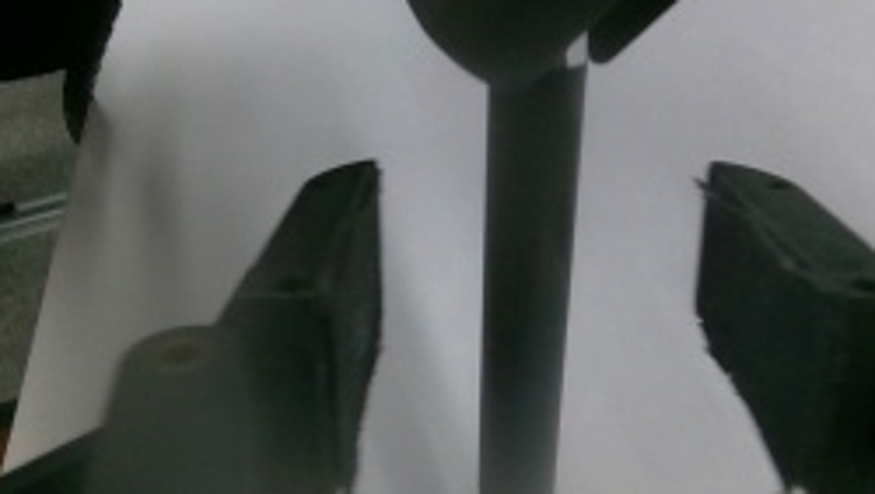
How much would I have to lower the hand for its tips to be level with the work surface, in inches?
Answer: 3.4 inches
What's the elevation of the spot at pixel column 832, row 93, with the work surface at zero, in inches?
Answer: 0.0 inches
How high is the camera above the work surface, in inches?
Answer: 6.6 inches
